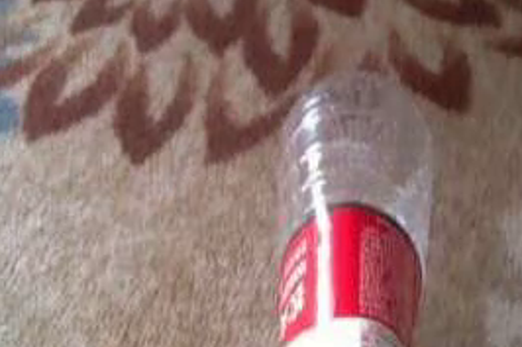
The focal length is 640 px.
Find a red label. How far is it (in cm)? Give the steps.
Pixel: (348, 263)
Edge pixels: (280, 270), (418, 287)
Size in pixels = sqrt((418 - 280)**2 + (287 - 270)**2) = 139 px
Real size ~ 4.4 cm
Depth = focal length * real size / size in pixels = 640 * 4.4 / 139 = 20.3 cm
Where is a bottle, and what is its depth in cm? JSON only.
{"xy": [356, 165], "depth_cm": 21.2}
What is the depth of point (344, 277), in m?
0.186
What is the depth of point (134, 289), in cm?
29.7
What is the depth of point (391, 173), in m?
0.213
